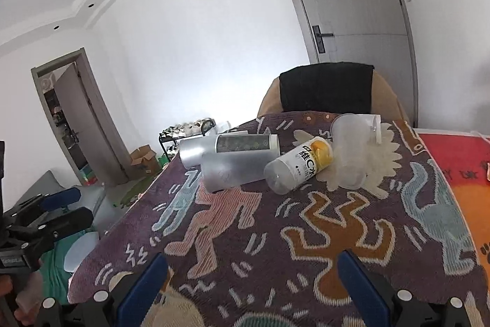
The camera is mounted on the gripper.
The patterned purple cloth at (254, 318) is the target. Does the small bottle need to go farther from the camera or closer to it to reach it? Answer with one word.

closer

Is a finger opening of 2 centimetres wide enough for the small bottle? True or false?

false

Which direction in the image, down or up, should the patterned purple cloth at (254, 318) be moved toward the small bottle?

up

